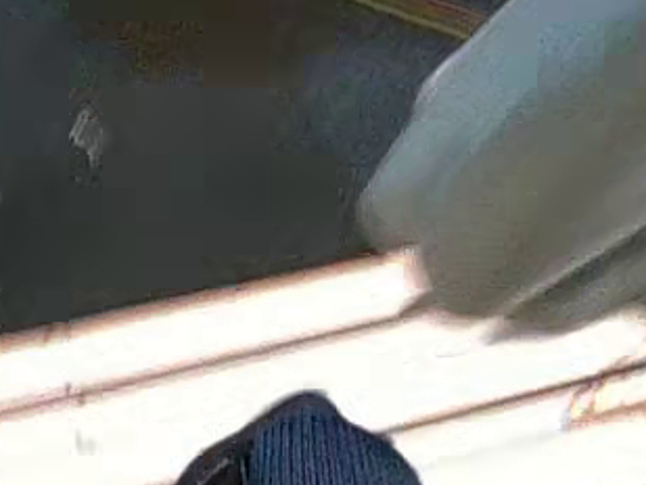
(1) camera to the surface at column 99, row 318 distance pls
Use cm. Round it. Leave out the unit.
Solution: 90
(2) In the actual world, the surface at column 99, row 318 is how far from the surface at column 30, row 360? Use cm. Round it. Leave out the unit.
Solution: 9
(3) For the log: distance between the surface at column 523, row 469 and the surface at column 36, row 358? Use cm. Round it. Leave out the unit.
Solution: 51
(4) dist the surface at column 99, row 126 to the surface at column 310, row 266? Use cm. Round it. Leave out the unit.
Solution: 34
